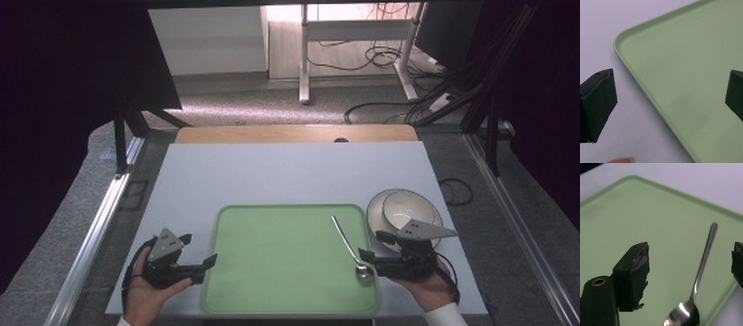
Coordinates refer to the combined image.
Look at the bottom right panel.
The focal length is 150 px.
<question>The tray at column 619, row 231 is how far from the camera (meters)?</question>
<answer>0.297m</answer>
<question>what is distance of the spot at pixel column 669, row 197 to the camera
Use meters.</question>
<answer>0.327m</answer>
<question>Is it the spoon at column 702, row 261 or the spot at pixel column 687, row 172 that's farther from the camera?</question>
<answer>the spot at pixel column 687, row 172</answer>
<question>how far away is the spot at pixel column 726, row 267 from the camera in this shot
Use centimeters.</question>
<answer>19.5cm</answer>
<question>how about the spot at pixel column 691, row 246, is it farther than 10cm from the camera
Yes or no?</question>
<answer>yes</answer>
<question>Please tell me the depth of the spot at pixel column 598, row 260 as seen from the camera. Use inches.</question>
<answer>10.3in</answer>
